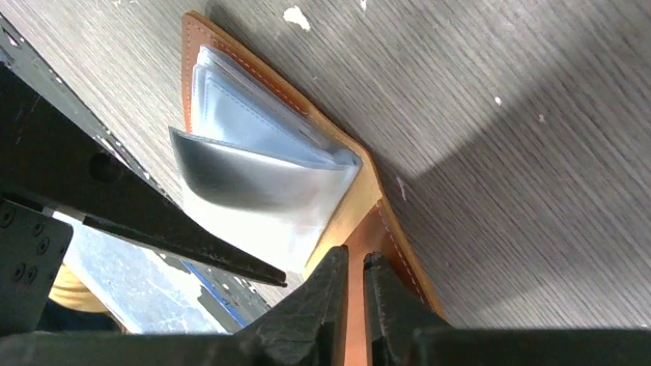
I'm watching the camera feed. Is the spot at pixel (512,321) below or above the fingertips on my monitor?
below
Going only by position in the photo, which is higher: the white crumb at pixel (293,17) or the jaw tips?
the white crumb at pixel (293,17)
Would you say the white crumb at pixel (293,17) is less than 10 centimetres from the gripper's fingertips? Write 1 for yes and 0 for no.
1
